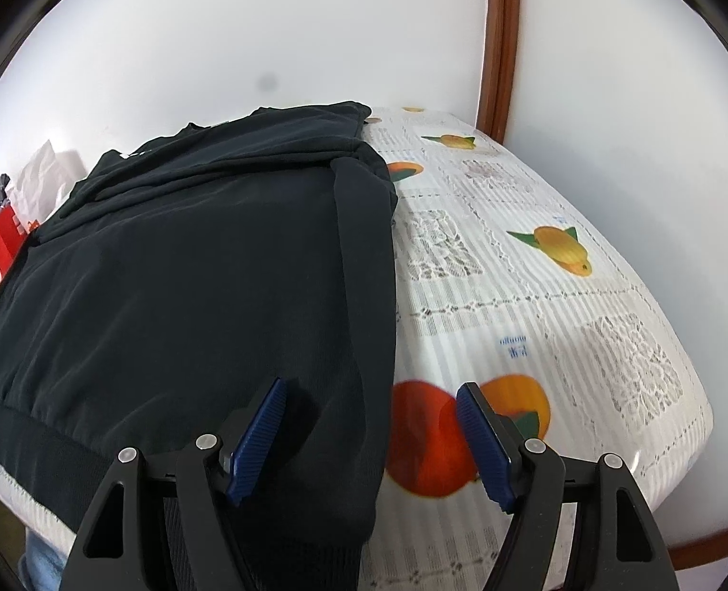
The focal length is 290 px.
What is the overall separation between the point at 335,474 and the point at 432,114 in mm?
558

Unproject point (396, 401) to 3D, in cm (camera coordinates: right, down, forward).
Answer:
(1.3, 4.3, 11.3)

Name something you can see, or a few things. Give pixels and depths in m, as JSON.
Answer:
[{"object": "sweatshirt", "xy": [189, 290], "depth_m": 0.142}, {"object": "tablecloth", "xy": [533, 295], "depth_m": 0.151}]

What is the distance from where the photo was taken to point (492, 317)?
0.140 metres

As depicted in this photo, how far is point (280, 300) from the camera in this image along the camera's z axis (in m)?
0.139

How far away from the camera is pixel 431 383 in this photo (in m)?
0.117

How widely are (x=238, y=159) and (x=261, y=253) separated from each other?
147 millimetres

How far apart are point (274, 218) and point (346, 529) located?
17.5 centimetres

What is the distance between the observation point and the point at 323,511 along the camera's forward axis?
0.258ft

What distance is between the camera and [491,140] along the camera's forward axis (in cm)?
35.8

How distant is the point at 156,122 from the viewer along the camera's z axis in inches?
17.57

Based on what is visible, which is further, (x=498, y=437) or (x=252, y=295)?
(x=252, y=295)

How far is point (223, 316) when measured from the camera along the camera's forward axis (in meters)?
0.132

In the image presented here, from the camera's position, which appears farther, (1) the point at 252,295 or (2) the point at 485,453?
(1) the point at 252,295

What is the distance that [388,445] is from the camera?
0.331 ft

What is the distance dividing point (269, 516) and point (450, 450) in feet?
0.237

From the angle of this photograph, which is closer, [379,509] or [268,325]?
[379,509]

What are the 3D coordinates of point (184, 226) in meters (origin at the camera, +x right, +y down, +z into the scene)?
(-0.125, -0.049, 0.174)
